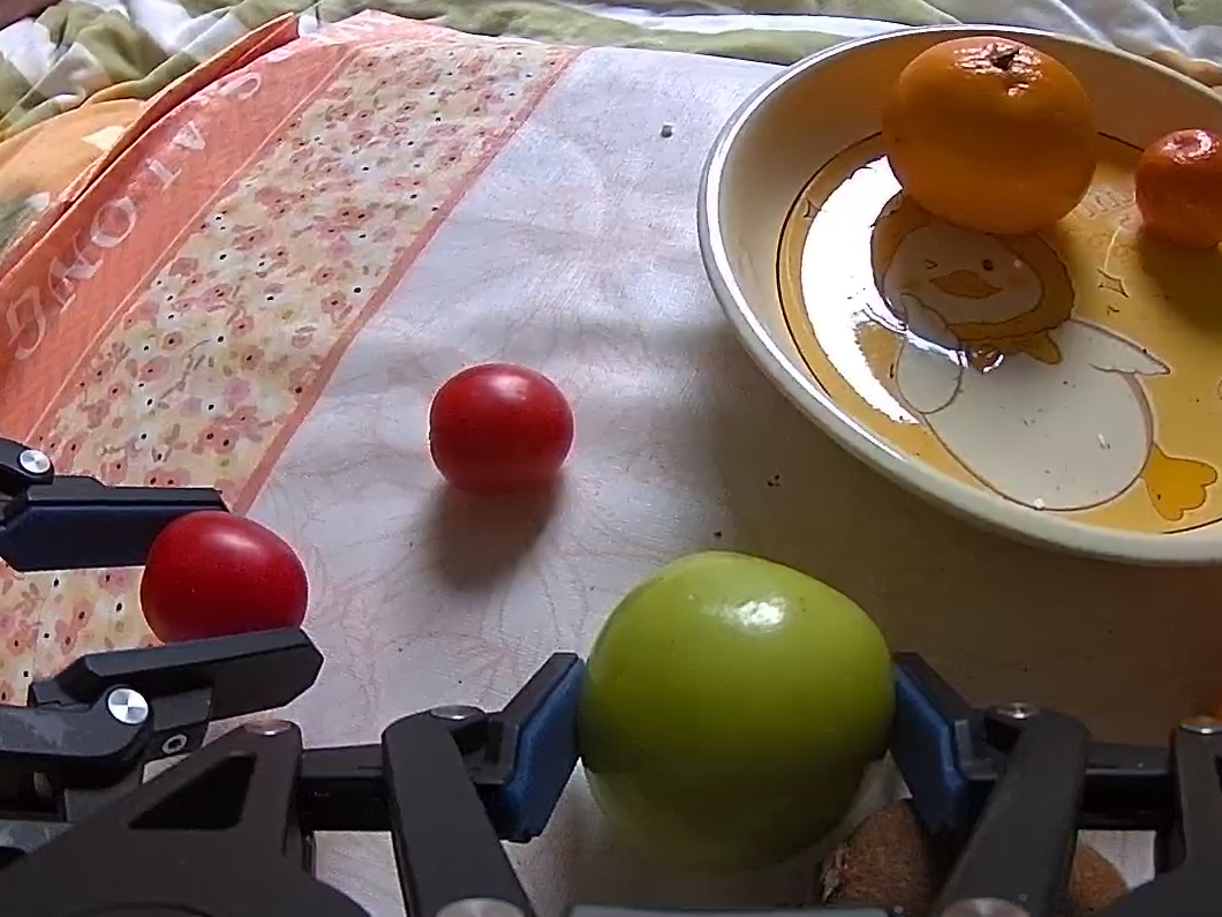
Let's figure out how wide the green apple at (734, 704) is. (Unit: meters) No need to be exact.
0.05 meters
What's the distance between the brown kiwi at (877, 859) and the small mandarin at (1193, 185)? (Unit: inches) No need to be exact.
8 inches
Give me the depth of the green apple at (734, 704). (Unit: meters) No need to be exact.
0.11 meters
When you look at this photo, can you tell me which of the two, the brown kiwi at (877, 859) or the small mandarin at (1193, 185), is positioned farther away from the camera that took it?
the small mandarin
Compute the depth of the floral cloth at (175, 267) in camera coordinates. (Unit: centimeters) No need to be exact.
27 centimeters
